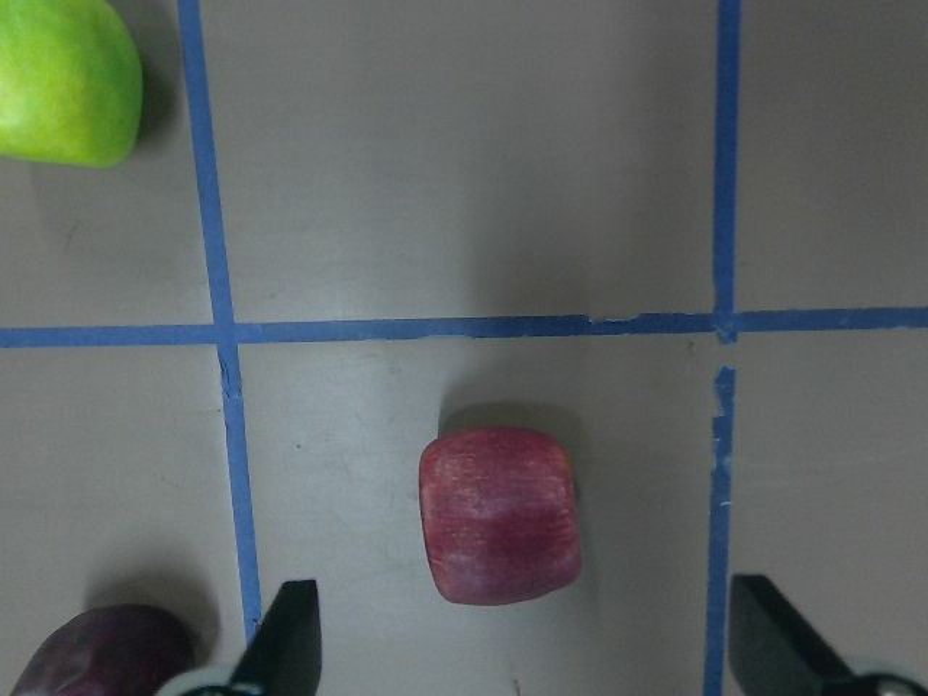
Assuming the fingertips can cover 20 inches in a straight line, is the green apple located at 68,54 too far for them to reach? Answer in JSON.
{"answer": false}

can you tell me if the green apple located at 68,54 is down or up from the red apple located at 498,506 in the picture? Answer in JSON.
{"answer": "up"}

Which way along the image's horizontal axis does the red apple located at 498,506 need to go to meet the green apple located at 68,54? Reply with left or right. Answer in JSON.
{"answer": "left"}

